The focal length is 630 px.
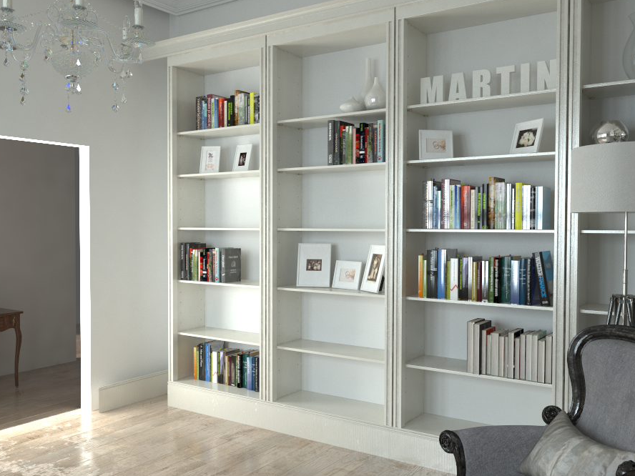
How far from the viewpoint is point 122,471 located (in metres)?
3.59

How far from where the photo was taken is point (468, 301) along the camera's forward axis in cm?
361

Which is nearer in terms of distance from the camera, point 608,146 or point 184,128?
point 608,146

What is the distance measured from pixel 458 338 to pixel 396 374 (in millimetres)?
482

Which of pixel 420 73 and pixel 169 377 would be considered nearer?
pixel 420 73

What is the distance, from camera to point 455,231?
144 inches

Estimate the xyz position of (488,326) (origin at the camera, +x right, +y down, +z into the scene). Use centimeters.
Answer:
(98, 51, 368)

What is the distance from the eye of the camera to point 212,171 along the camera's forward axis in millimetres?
4879

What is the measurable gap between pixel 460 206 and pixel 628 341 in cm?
138

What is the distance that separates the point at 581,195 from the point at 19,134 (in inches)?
139

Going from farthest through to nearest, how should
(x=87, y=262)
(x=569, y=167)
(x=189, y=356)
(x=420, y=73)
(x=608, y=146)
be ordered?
(x=189, y=356), (x=87, y=262), (x=420, y=73), (x=569, y=167), (x=608, y=146)

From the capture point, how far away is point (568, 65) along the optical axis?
3.29 meters

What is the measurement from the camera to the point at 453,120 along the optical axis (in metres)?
3.99

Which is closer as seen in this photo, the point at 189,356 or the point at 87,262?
the point at 87,262

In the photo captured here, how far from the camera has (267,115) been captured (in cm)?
432

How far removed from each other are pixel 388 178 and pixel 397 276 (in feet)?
1.95

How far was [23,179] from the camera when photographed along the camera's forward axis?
19.6 feet

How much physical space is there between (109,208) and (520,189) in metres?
3.05

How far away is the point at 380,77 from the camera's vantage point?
427 centimetres

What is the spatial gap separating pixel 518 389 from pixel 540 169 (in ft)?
4.28

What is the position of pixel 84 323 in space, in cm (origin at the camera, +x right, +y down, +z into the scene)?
(-178, 65, 478)

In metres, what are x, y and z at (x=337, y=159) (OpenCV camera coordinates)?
(0.13, -0.50, 4.08)

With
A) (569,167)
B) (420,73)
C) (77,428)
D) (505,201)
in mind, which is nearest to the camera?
(569,167)
